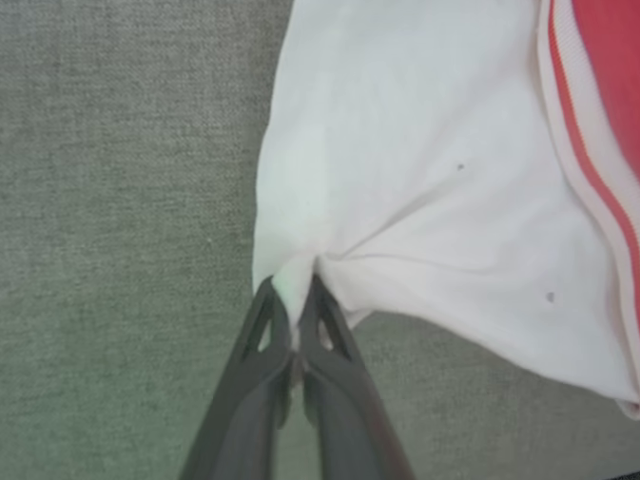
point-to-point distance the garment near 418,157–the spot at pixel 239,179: 0.045 m
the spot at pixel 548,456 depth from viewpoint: 0.156 m
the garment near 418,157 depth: 0.115 m
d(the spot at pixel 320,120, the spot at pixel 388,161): 0.019 m
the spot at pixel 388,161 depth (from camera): 0.112 m
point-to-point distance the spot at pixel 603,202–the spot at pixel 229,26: 0.112 m
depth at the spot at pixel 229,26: 0.113 m
